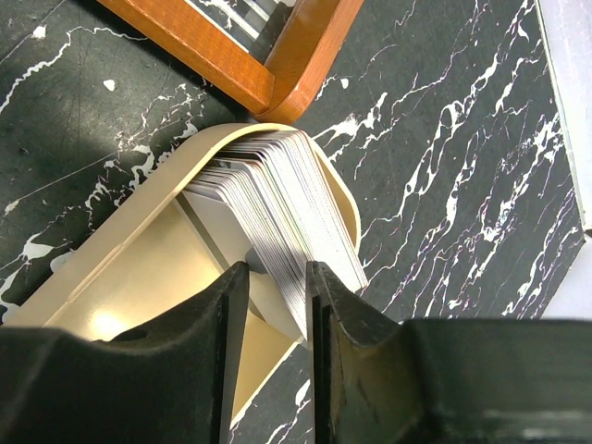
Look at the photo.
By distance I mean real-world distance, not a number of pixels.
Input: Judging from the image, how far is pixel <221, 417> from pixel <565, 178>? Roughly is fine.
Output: 50 cm
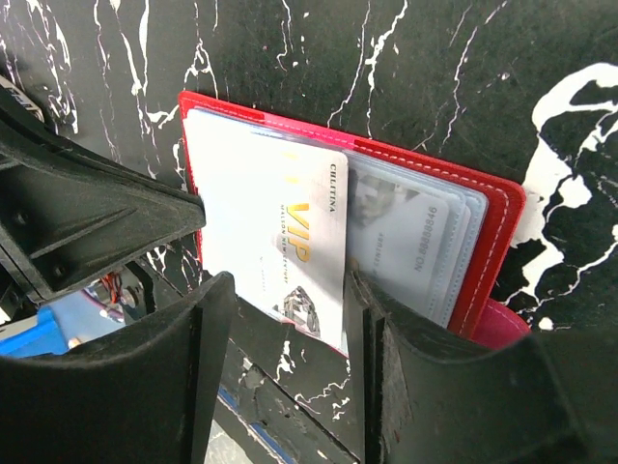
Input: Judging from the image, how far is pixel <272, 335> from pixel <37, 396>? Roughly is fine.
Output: 18 cm
